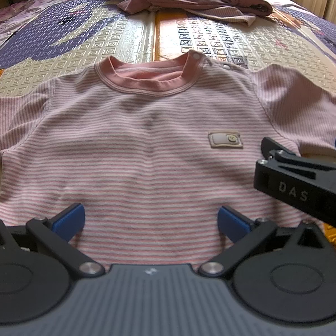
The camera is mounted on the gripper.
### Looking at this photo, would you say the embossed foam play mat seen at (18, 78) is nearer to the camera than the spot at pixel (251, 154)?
no

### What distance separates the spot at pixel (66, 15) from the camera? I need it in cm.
about 39.0 centimetres

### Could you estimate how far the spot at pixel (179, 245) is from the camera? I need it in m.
about 0.143 metres

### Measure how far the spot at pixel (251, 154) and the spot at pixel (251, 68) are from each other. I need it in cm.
about 15.4 centimetres

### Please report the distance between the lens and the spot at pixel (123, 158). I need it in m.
about 0.176 metres

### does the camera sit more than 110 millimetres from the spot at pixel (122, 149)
yes

